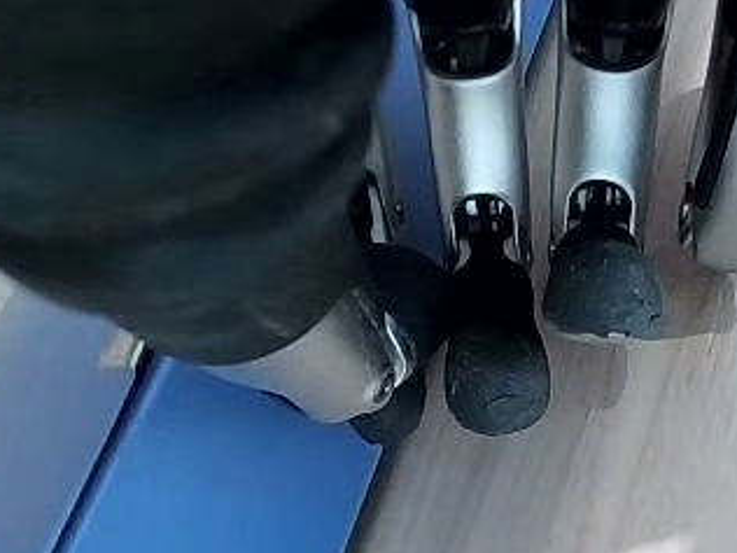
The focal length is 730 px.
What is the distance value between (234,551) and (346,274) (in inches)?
2.63

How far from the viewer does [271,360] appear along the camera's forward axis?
0.090 m

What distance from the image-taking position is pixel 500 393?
112mm

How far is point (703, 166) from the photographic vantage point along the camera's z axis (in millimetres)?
110

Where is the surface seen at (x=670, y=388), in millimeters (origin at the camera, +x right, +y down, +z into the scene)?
(62, 23, 145)

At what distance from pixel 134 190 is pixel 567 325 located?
8.0cm

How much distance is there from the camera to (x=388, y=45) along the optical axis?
0.069m

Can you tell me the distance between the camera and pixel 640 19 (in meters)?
0.105

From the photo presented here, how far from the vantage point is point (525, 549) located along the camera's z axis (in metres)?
0.147

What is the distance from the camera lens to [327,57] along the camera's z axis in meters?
0.061

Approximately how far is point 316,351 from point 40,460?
0.195ft

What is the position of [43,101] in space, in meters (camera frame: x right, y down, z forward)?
(-0.021, -0.011, 0.054)

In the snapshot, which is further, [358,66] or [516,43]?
[516,43]

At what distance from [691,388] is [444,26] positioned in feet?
0.279

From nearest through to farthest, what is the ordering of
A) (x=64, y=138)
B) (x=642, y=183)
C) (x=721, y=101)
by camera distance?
1. (x=64, y=138)
2. (x=721, y=101)
3. (x=642, y=183)

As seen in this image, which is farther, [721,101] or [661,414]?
[661,414]

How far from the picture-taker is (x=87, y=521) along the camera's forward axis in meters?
0.103

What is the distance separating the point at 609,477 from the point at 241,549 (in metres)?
0.074

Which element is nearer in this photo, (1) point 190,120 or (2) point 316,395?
(1) point 190,120

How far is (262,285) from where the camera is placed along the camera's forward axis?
0.250 ft

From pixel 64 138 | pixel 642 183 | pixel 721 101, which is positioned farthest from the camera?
pixel 642 183

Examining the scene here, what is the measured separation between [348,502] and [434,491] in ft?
0.099

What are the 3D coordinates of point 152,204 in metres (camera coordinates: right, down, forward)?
(-0.017, -0.005, 0.062)
